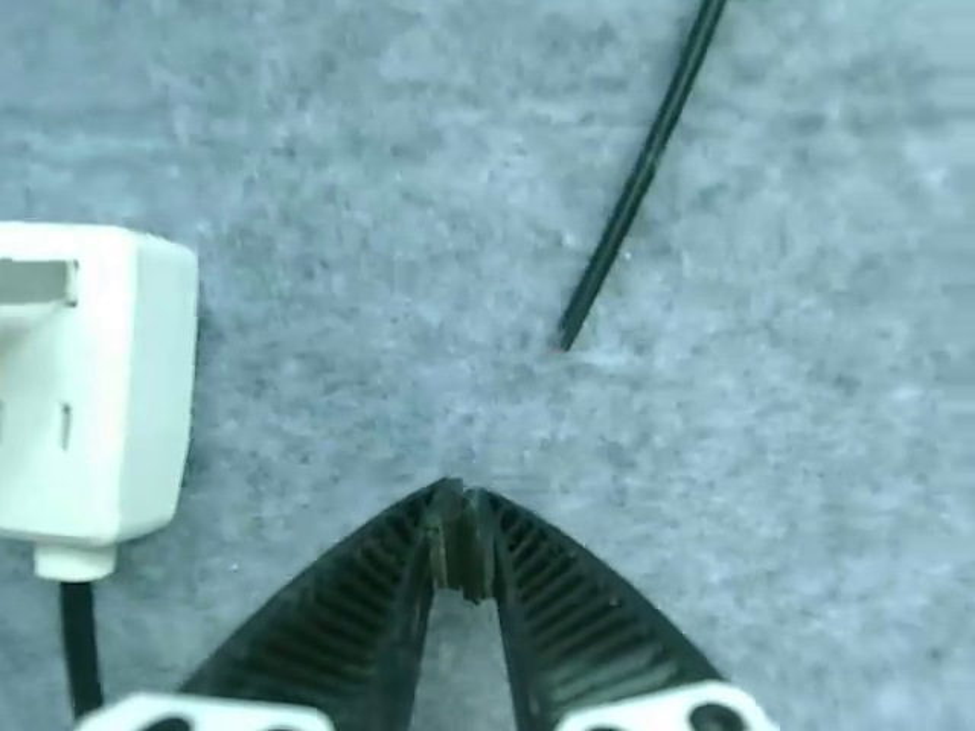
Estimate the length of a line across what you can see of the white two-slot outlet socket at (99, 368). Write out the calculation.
Real size ≈ 8.3 cm
Opposite edges: (99, 226), (99, 577)
Size in the image = 577 - 226 = 351 px
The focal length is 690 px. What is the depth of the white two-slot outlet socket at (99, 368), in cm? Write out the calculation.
Depth = focal length * real size / size in the image = 690 * 8.3 / 351 = 16.3 cm
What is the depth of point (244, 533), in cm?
17.8
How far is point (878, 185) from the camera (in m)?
0.160
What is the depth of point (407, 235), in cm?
17.2
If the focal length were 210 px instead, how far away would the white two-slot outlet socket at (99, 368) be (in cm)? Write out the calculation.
Depth = focal length * real size / size in the image = 210 * 8.3 / 351 = 5.0 cm
